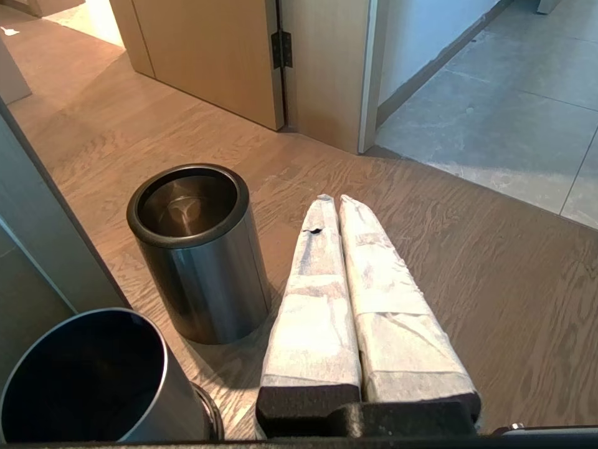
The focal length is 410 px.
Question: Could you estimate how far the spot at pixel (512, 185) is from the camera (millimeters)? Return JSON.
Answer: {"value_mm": 1127}

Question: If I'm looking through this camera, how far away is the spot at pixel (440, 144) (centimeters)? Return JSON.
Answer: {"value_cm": 127.1}

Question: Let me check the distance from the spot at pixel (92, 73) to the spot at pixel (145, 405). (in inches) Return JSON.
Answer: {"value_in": 57.8}

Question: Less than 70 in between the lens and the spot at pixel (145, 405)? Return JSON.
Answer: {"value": true}

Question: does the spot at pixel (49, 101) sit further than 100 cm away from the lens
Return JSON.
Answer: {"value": true}

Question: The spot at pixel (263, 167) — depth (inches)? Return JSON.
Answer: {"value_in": 47.7}

